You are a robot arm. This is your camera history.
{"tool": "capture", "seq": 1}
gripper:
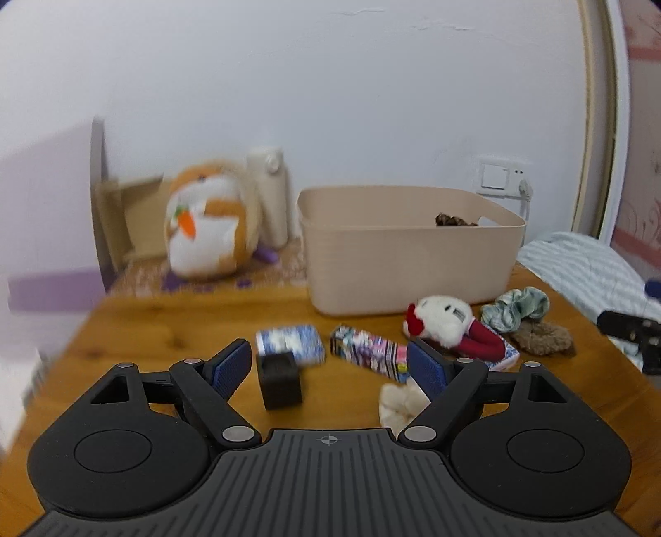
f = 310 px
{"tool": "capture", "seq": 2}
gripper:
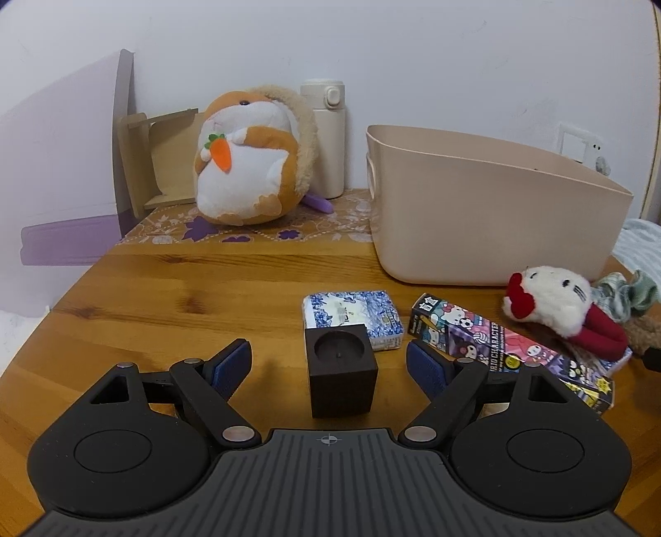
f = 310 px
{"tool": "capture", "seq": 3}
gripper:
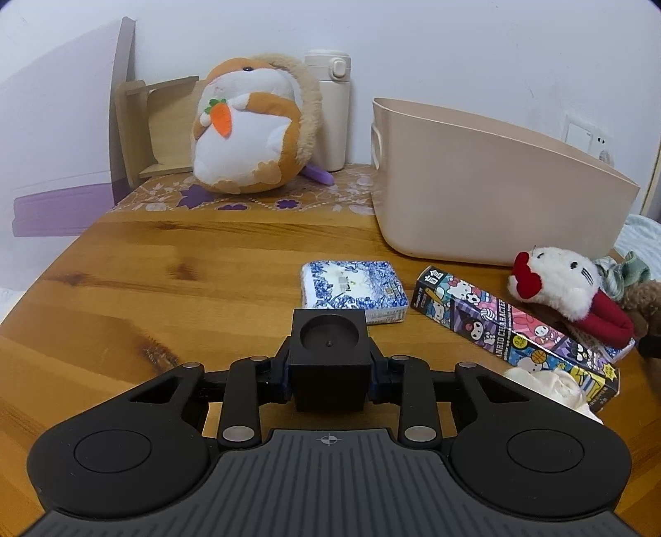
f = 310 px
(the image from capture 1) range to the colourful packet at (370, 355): 284 mm.
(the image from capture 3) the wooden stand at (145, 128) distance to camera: 405 mm.
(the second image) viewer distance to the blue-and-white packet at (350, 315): 210 mm.
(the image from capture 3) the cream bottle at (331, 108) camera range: 378 mm.
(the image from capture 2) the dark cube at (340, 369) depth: 138 mm.
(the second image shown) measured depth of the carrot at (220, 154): 305 mm.
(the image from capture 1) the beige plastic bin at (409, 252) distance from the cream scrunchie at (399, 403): 160 mm.
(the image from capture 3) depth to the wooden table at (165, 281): 218 mm.
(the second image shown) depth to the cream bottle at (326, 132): 400 mm.
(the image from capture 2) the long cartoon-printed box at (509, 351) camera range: 167 mm.
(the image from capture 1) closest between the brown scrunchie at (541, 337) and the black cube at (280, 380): The black cube.
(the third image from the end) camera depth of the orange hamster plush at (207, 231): 396 mm.
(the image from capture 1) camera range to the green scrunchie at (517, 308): 299 mm.
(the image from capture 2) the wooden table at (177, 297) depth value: 252 mm.
